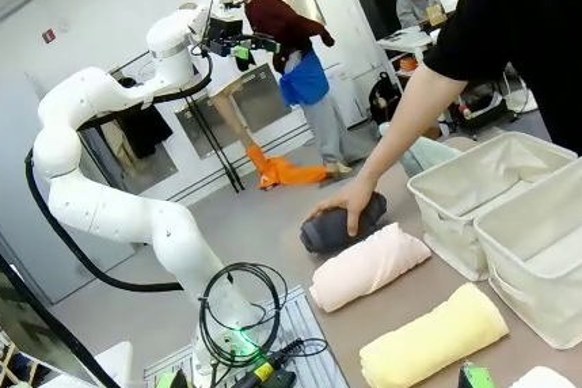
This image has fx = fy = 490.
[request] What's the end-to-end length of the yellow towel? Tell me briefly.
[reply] Around 218 millimeters, longest side.
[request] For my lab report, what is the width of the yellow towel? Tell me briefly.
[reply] About 79 millimeters, judging by the image.
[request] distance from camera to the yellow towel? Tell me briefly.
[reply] I'd estimate 693 millimeters.
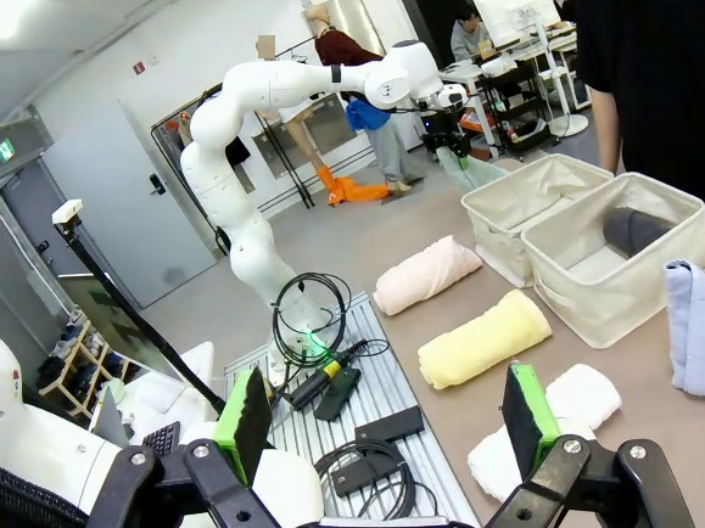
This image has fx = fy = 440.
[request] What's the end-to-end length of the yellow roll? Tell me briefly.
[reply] Around 218 millimeters, longest side.
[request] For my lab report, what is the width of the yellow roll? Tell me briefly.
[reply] About 84 millimeters, judging by the image.
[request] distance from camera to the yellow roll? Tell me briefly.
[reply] I'd estimate 693 millimeters.
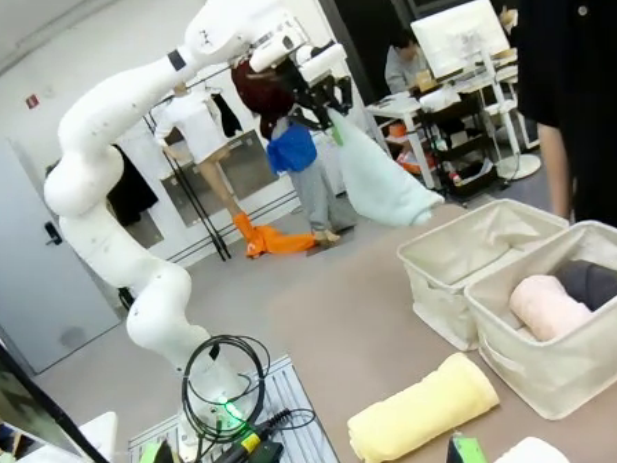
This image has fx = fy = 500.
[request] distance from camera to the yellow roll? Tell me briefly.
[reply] I'd estimate 693 millimeters.
